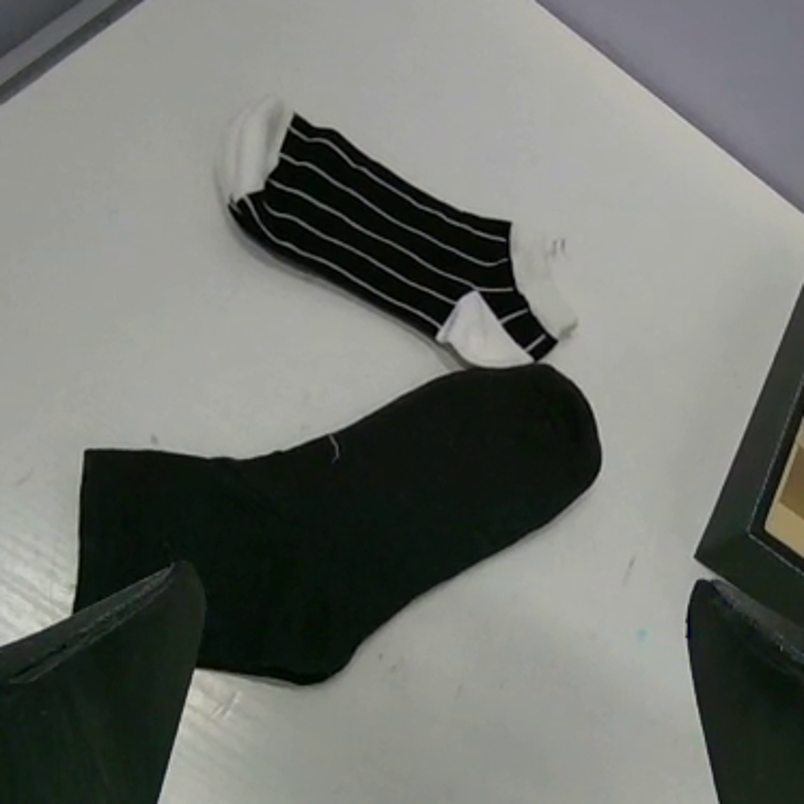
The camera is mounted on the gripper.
What's the z-distance of the black sock at (311, 542) from the camera? -> The scene depth at the black sock at (311, 542) is 36.1 centimeters.
Whats the length of the striped sock at (460, 274) -> Lengthwise, the striped sock at (460, 274) comes in at around 19.2 centimeters.
Can you tell how far the striped sock at (460, 274) is from the camera? -> The estimated depth of the striped sock at (460, 274) from the camera is 43.7 centimeters.
